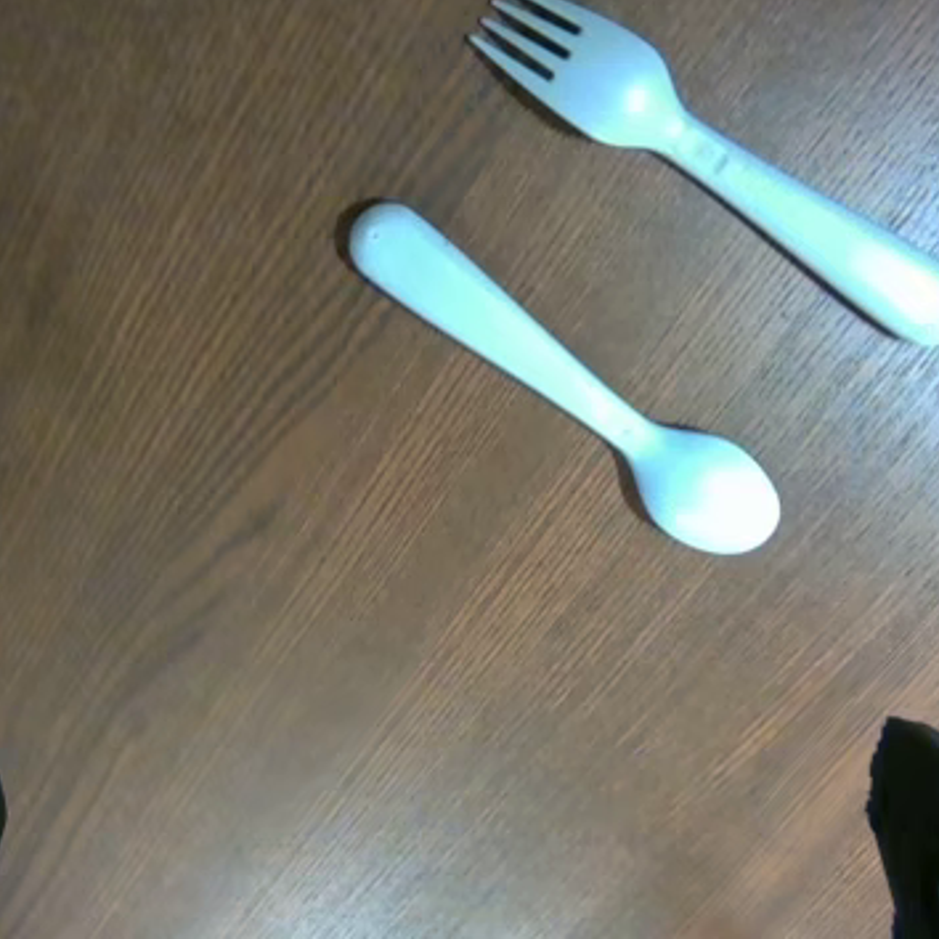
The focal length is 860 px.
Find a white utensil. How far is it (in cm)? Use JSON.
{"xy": [706, 492], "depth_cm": 26.0}
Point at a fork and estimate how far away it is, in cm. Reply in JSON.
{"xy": [590, 67], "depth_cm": 22.0}
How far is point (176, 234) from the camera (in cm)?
24.4
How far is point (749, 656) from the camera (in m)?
0.29
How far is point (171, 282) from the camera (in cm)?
24.9
